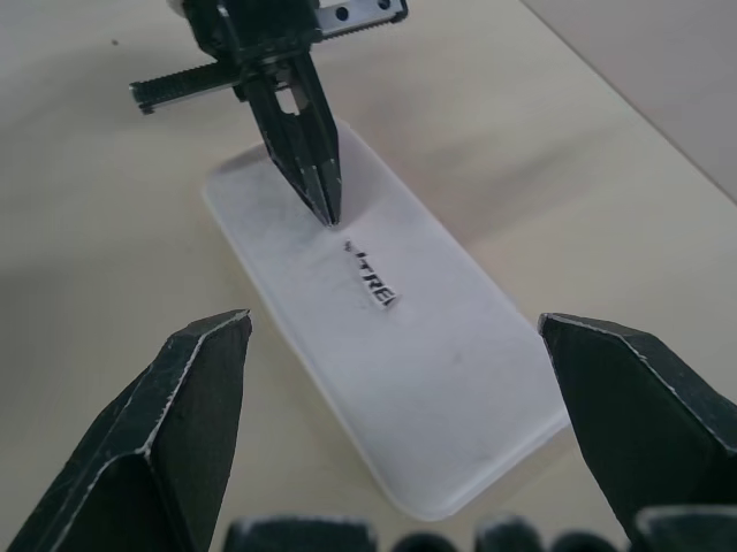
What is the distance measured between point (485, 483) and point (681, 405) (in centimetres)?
13.0

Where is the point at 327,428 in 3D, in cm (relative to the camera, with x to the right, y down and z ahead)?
(-1.5, 6.3, 18.7)

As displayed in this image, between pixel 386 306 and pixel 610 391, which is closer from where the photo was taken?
pixel 610 391

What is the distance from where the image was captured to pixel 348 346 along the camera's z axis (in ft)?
0.661

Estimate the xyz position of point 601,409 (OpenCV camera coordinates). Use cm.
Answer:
(4.2, 2.4, 7.9)

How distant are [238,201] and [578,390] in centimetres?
19.7

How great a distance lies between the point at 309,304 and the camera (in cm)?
21.2

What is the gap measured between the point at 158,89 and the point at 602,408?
0.657 ft

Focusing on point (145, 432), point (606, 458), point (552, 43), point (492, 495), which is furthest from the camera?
point (552, 43)

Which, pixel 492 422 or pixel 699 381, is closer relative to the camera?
pixel 699 381

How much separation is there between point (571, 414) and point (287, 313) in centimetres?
14.4

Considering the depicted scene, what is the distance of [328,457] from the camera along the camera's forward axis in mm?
182

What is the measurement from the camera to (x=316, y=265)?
21.9cm

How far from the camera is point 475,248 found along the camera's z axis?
22.2cm

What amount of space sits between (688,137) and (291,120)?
0.227 m

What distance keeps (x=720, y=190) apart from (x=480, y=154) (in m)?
0.129

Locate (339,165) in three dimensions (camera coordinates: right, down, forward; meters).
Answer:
(-0.011, -0.051, 0.210)

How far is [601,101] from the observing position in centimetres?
27.5

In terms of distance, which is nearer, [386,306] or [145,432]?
[145,432]

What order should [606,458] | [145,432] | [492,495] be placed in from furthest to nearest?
[492,495] > [606,458] > [145,432]

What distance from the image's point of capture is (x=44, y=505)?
0.053 metres

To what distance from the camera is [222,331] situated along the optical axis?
0.267ft

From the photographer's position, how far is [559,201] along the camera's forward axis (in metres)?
0.238
